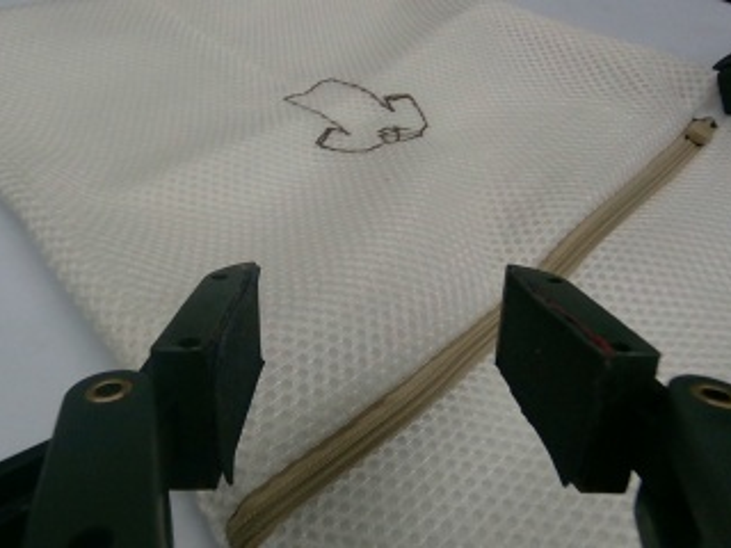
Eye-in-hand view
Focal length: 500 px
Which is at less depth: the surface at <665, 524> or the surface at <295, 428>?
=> the surface at <665, 524>
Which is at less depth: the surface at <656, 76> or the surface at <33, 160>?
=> the surface at <33, 160>
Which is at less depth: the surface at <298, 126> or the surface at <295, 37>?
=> the surface at <298, 126>
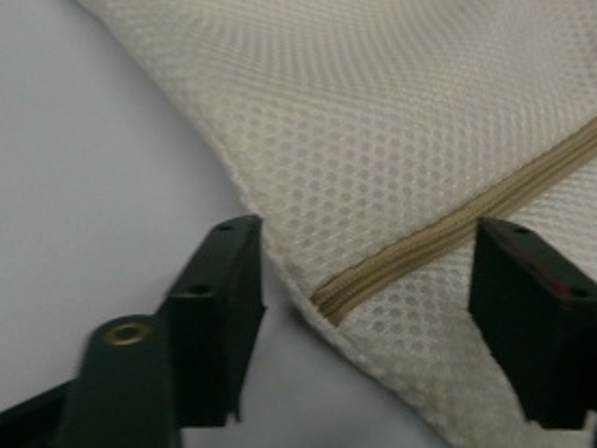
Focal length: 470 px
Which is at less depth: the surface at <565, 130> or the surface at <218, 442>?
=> the surface at <218, 442>
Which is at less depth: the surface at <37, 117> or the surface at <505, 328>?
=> the surface at <505, 328>
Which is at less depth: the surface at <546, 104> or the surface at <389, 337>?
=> the surface at <389, 337>
